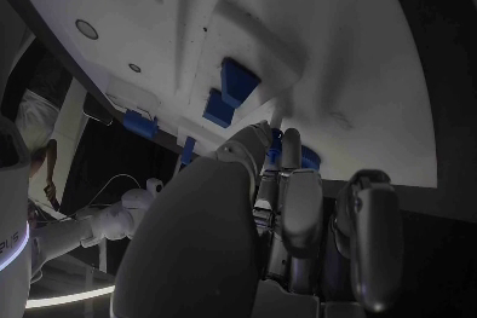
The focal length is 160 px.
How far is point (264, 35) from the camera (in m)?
0.066
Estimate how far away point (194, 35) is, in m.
0.084
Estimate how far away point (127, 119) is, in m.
0.255
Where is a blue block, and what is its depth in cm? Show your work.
Pixel: (239, 81)
Endpoints: (222, 73), (248, 95)
Size in pixels = √((248 - 222)² + (95 - 73)²) = 34 px
Real size ≈ 1.7 cm
Depth = focal length × real size / size in pixels = 160 × 1.7 / 34 = 8.0 cm
